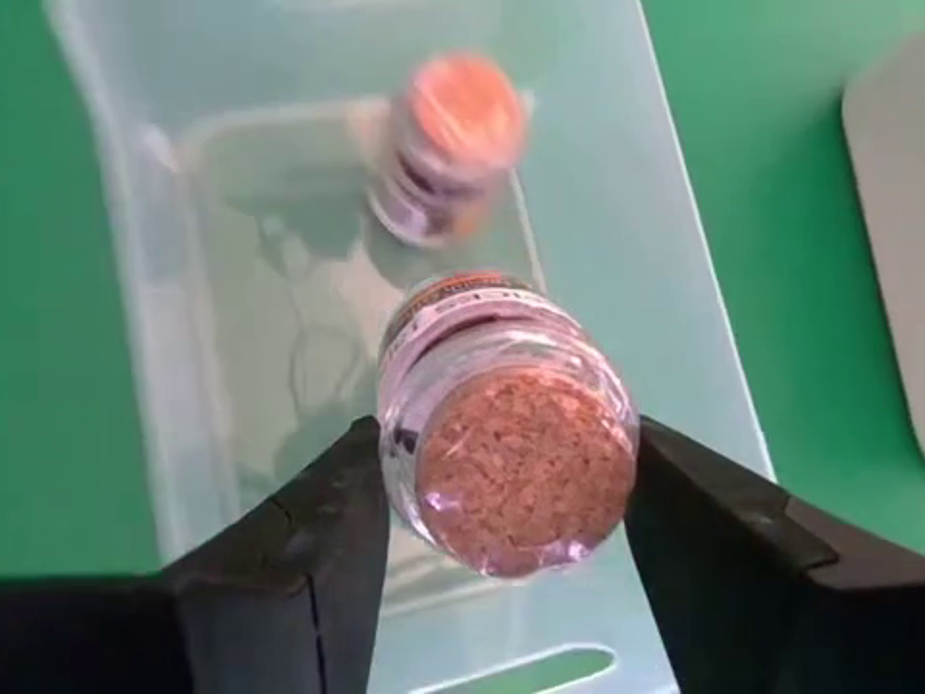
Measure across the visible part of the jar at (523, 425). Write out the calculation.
True span: about 3.7 cm
Edges: (382, 425), (636, 425)
Span in the image = 636 - 382 = 254 px
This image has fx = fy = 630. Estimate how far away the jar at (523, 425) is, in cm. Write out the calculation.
Depth = focal length * true span / span in the image = 630 * 3.7 / 254 = 9.2 cm
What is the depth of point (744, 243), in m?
0.251
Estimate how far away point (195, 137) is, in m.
0.214
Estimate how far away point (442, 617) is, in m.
0.202
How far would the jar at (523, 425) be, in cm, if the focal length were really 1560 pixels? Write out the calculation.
Depth = focal length * true span / span in the image = 1560 * 3.7 / 254 = 22.7 cm
